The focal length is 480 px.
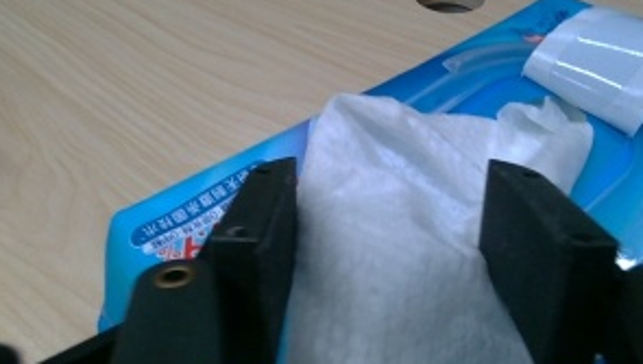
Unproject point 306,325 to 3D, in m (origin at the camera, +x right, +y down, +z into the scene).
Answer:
(-0.003, 0.028, 0.093)

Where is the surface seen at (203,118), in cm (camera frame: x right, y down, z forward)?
(-6.2, -3.4, 25.4)

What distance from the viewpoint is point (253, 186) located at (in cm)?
9.0

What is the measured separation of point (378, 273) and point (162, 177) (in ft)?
0.535

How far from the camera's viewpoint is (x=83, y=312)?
0.183 metres

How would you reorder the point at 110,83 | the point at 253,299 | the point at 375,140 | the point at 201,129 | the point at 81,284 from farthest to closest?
the point at 110,83, the point at 201,129, the point at 81,284, the point at 375,140, the point at 253,299

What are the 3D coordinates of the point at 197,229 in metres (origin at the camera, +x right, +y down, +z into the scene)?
(-0.032, 0.012, 0.125)

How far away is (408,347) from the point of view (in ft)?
0.291

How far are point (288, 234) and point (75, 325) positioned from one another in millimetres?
130

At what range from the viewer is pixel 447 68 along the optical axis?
19.4 cm

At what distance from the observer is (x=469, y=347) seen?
0.296ft

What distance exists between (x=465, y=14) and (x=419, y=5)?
0.032 metres

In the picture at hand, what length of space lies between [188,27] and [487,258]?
0.931 ft

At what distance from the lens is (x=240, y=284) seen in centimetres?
7.1

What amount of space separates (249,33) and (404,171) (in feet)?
0.742

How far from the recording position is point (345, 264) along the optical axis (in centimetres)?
9.3

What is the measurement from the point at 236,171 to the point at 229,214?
5.2 centimetres

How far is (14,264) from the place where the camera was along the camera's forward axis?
200 mm

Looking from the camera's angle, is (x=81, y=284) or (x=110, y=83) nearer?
(x=81, y=284)

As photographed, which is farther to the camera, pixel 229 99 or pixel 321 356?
pixel 229 99

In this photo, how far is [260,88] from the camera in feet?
0.881

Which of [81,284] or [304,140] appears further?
[81,284]

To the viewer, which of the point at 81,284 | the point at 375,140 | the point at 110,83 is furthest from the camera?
the point at 110,83
